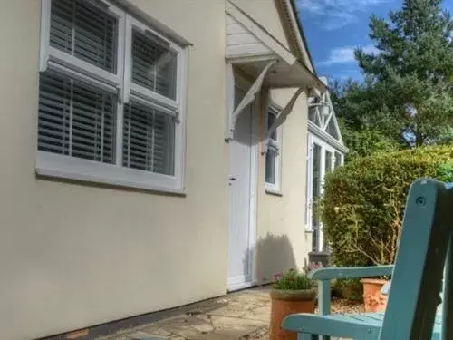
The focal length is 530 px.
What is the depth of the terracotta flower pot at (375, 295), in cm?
510.9
